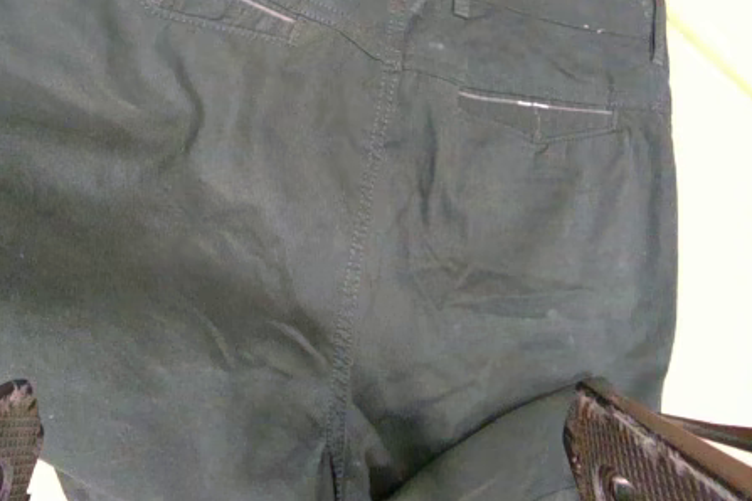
<question>How much more must the gripper move forward for its fingers to be level with the dark fabric seen at x=244, y=197? A rough figure will do.</question>
<answer>around 0.19 m</answer>
<question>Can you confirm the dark fabric seen at x=244, y=197 lies to the right of the end effector?</question>
<answer>no</answer>
